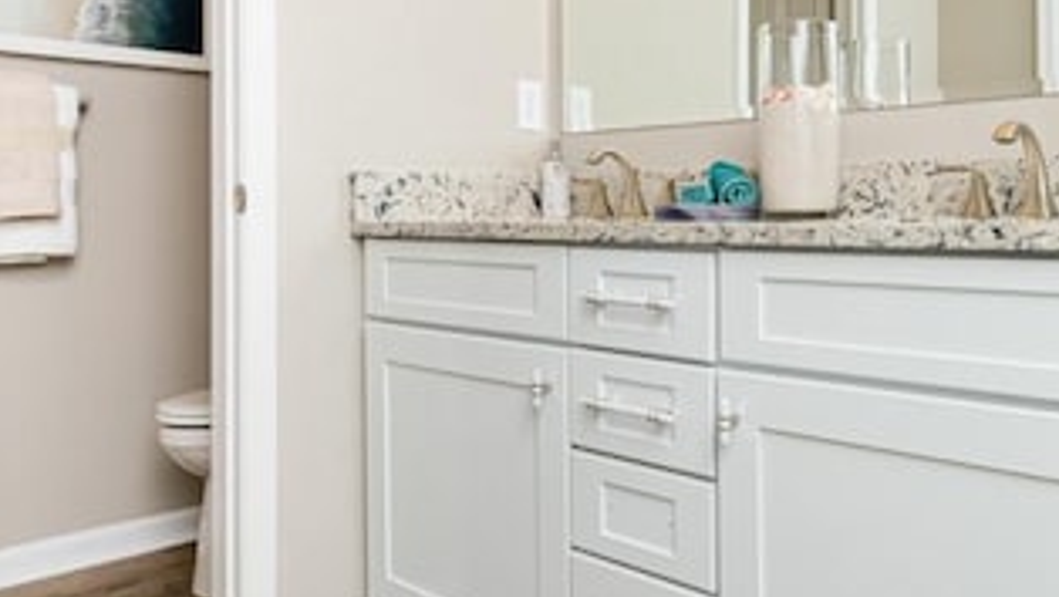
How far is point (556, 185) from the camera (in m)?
2.266
